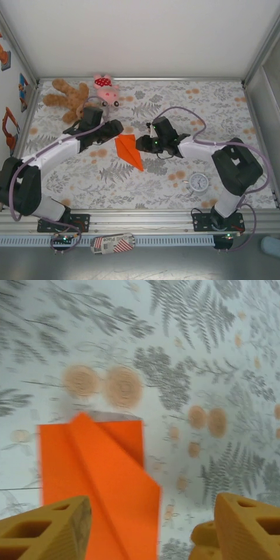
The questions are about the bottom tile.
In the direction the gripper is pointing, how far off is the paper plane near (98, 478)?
approximately 8.0 centimetres
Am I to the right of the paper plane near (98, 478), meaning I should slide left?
yes
